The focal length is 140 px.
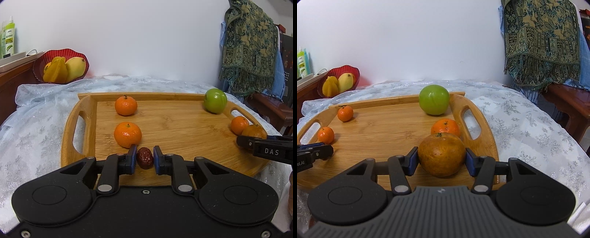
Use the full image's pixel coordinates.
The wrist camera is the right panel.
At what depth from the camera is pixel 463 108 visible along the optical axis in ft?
0.84

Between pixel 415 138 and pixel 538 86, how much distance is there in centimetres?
59.5

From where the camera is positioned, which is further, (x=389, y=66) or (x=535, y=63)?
(x=389, y=66)

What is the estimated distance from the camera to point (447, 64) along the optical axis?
0.62m

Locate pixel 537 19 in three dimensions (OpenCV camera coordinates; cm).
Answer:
(44.6, -46.0, 39.6)

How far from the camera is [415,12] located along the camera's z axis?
0.48 meters

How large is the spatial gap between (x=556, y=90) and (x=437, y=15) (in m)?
0.62

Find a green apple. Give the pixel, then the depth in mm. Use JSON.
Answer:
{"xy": [434, 99], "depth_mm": 242}

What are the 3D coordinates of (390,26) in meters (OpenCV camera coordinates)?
(-0.241, -0.422, 0.499)

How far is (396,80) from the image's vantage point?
637 mm

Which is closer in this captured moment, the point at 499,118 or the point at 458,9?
the point at 499,118

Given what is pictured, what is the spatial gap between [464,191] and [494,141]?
0.12 meters

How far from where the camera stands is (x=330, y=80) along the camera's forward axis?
1.212 feet

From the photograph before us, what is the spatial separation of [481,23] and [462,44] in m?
0.15

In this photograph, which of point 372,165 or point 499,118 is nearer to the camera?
point 372,165

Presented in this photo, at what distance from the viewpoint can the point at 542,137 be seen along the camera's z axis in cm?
21.9

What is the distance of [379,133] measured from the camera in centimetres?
22.4

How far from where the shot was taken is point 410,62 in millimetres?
600
